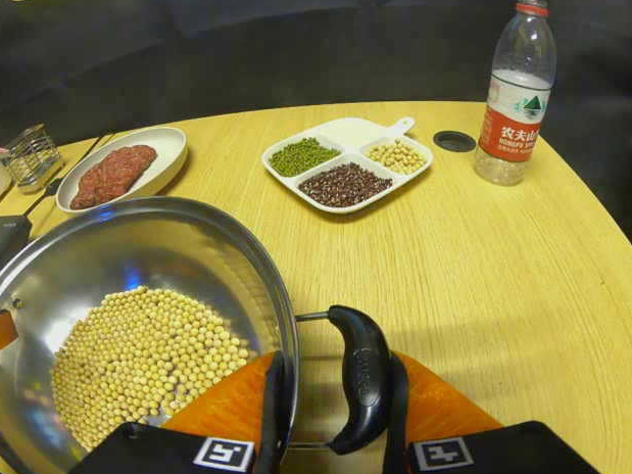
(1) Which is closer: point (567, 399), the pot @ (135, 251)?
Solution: point (567, 399)
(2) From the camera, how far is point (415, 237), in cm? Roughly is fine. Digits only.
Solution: 27
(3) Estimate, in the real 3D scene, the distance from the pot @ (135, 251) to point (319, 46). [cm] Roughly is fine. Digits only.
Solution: 44
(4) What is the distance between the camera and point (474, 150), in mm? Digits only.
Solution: 354
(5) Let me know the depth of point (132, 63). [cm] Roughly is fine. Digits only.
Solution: 47
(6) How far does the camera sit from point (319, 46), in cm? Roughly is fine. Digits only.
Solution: 45
